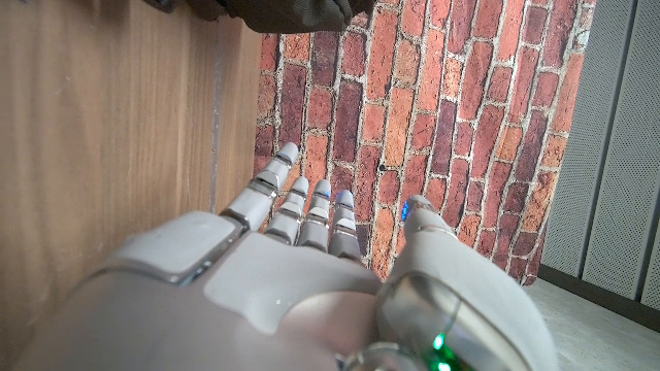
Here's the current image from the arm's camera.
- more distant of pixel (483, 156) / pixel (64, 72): Pixel (483, 156).
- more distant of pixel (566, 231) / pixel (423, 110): Pixel (566, 231).
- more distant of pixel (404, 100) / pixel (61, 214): Pixel (404, 100).
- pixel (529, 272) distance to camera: 765mm.
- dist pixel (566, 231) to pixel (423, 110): 1210mm.
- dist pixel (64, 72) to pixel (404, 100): 596mm.
